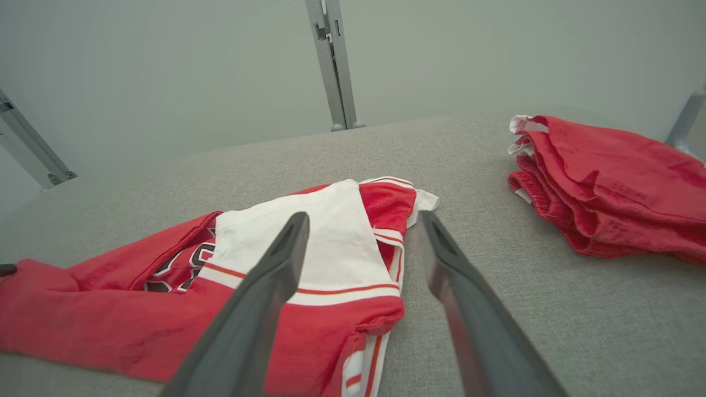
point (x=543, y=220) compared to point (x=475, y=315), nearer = point (x=475, y=315)
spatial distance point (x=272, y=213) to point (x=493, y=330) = 0.211 m
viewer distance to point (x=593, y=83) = 0.733 m
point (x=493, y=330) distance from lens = 0.064 m
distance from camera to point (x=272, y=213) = 0.246 m
